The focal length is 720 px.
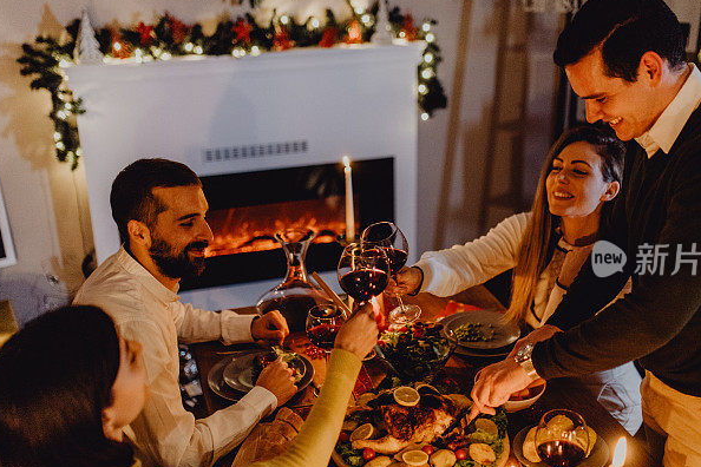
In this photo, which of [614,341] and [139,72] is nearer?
[614,341]

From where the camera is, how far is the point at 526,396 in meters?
1.63

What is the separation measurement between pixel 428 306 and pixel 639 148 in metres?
0.83

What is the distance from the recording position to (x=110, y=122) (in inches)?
138

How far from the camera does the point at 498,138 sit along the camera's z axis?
428 cm

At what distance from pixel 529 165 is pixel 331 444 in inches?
133

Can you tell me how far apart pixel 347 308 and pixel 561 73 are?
2.76 m

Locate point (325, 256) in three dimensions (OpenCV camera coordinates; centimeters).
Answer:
(-14, 13, 406)

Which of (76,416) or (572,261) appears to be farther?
(572,261)

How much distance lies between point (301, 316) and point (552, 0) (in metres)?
2.56

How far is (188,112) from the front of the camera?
359 cm

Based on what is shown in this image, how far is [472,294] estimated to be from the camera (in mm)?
2329

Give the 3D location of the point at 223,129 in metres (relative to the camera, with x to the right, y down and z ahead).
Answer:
(-0.63, -0.52, 3.65)

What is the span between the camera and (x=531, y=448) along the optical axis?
1487 mm

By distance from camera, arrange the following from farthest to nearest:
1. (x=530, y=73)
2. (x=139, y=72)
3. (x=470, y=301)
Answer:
1. (x=530, y=73)
2. (x=139, y=72)
3. (x=470, y=301)

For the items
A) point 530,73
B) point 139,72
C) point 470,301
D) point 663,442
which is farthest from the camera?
point 530,73

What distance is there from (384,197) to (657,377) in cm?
244

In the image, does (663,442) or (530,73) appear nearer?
(663,442)

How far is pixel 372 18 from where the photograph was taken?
3743 millimetres

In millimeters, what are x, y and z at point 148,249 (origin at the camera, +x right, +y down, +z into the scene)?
(-510, 41, 1846)

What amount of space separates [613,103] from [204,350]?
1.24m

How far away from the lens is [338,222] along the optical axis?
4086mm

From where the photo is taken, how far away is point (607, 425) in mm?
1589
